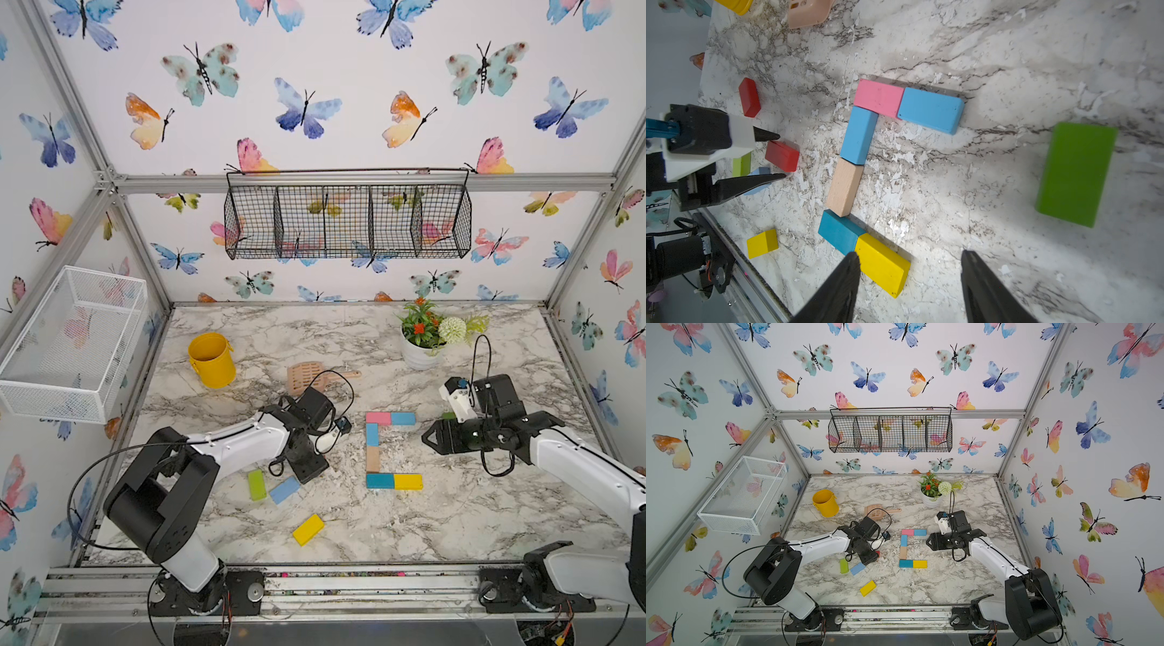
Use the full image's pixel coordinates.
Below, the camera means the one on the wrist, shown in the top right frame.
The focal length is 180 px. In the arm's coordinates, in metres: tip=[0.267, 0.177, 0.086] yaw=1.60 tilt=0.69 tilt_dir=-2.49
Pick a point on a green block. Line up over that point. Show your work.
Green block: pixel (1076, 173)
Where the gripper would land: (945, 226)
Error right in the picture ≈ 0.090 m
Error up in the picture ≈ 0.044 m
Picture right, in the arm's axes = (cos(yaw), sin(yaw)) = (cos(1.60), sin(1.60)) = (-0.029, 1.000)
Picture up, in the arm's axes = (-sin(yaw), cos(yaw)) = (-1.000, -0.029)
Move = error right * picture right + error up * picture up = 0.090 * (-0.029, 1.000) + 0.044 * (-1.000, -0.029) = (-0.047, 0.089) m
Goal = tip + move = (0.267, 0.177) + (-0.047, 0.089) = (0.220, 0.266) m
Length of the move = sqrt((-0.047)^2 + 0.089^2) = 0.101 m
Lined up to begin with (within 0.02 m)? 0.101 >= 0.02, so no
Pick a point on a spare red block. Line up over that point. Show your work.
Spare red block: pixel (782, 156)
Where the gripper would land: (945, 226)
Error right in the picture ≈ -0.236 m
Error up in the picture ≈ 0.069 m
Picture right, in the arm's axes = (cos(yaw), sin(yaw)) = (cos(1.60), sin(1.60)) = (-0.029, 1.000)
Picture up, in the arm's axes = (-sin(yaw), cos(yaw)) = (-1.000, -0.029)
Move = error right * picture right + error up * picture up = -0.236 * (-0.029, 1.000) + 0.069 * (-1.000, -0.029) = (-0.062, -0.238) m
Goal = tip + move = (0.267, 0.177) + (-0.062, -0.238) = (0.205, -0.061) m
Length of the move = sqrt((-0.062)^2 + (-0.238)^2) = 0.246 m
Lined up to begin with (within 0.02 m)? 0.246 >= 0.02, so no
